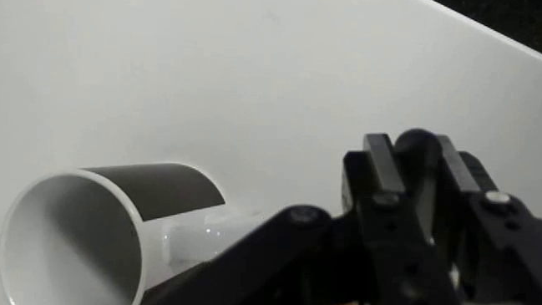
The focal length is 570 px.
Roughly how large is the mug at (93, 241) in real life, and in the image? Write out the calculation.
Real size ~ 12.1 cm
Edges: (9, 302), (194, 168)
Size in the image = sqrt((194 - 9)**2 + (302 - 168)**2) = 228 px
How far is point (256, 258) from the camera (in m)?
0.106
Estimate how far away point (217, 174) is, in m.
0.365
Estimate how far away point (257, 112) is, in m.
0.359
